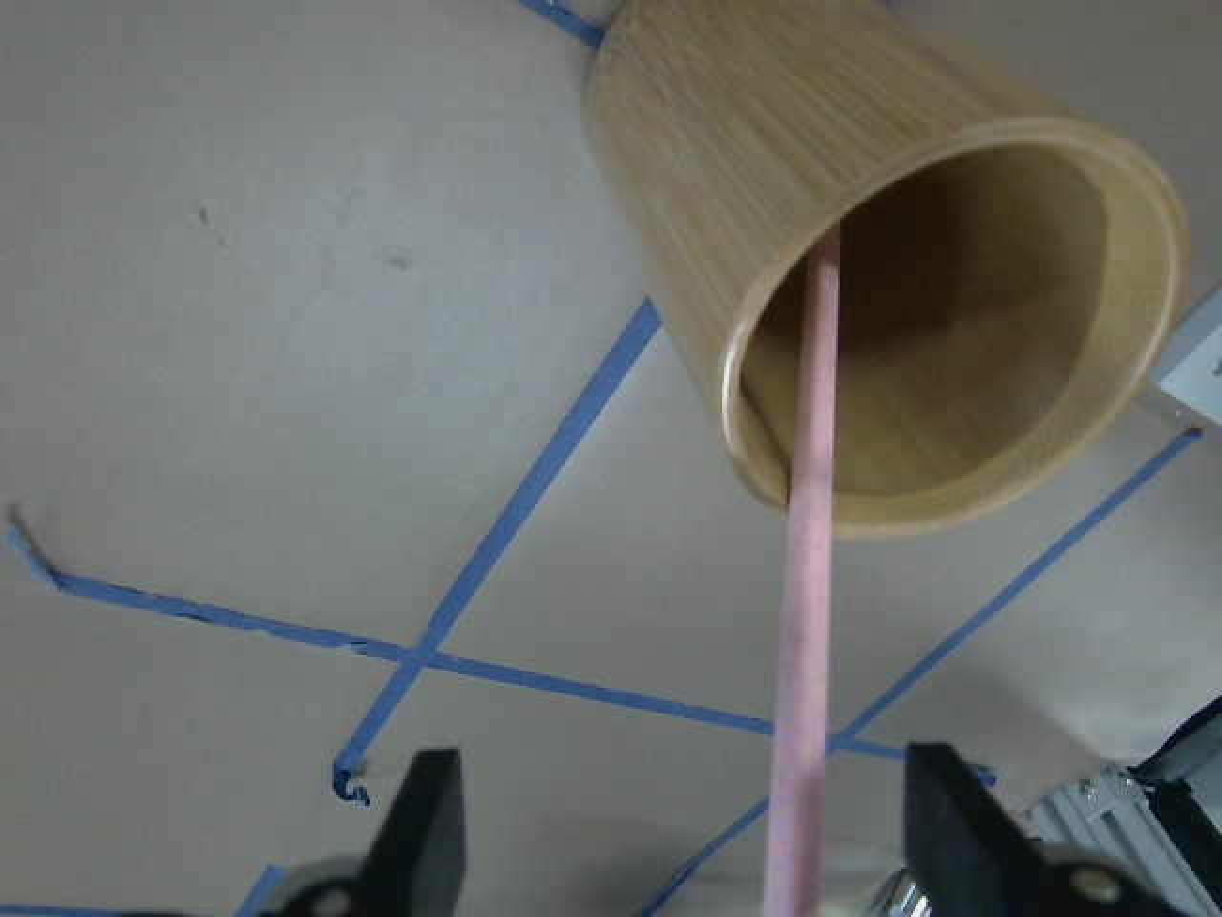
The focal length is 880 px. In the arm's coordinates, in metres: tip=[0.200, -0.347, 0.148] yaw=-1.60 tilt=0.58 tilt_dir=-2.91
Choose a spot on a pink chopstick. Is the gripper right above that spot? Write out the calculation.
Pink chopstick: at (814, 574)
Going straight down, the gripper lands at: (566, 344)
Offset right in the picture ≈ 0.021 m
Offset up in the picture ≈ 0.045 m, ignoring height (the point only appears below the landing spot because of the viewpoint)
Picture right, in the arm's axes = (cos(yaw), sin(yaw)) = (cos(-1.60), sin(-1.60)) = (-0.029, -1.000)
Picture up, in the arm's axes = (-sin(yaw), cos(yaw)) = (1.000, -0.029)
Move = offset right × picture right + offset up × picture up = 0.021 × (-0.029, -1.000) + 0.045 × (1.000, -0.029) = (0.044, -0.022) m
Target = tip + move = (0.200, -0.347) + (0.044, -0.022) = (0.244, -0.369) m
Length of the move = √(0.044² + (-0.022)²) = 0.049 m
Lined up (within 0.02 m)? 0.049 ≥ 0.02, so no
